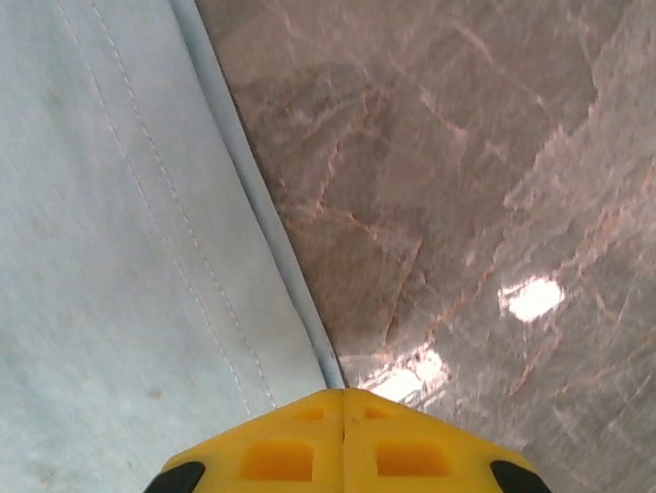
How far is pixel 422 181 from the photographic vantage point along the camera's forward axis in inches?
3.91

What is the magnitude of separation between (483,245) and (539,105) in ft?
0.106

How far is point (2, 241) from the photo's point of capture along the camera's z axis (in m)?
0.102

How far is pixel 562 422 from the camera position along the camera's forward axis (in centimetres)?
11.6

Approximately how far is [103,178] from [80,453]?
0.069m

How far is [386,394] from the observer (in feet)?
0.372

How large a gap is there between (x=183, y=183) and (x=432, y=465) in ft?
0.237

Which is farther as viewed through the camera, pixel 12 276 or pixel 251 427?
pixel 12 276

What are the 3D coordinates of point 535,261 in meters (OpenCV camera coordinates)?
(0.048, 0.003, 0.105)

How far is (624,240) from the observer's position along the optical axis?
104 mm

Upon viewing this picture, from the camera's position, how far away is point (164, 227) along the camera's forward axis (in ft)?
0.333

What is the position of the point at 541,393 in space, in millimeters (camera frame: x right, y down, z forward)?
(54, 37, 114)

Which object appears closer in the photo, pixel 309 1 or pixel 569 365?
pixel 309 1

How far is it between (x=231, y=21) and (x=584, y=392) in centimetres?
11.9

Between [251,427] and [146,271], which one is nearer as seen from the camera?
[251,427]

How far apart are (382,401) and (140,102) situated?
7.6cm

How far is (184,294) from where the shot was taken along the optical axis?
0.106m

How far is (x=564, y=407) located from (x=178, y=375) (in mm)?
97

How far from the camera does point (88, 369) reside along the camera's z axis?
0.362 feet

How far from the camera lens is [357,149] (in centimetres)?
9.7

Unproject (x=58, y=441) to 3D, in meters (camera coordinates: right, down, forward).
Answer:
(-0.066, 0.048, 0.115)
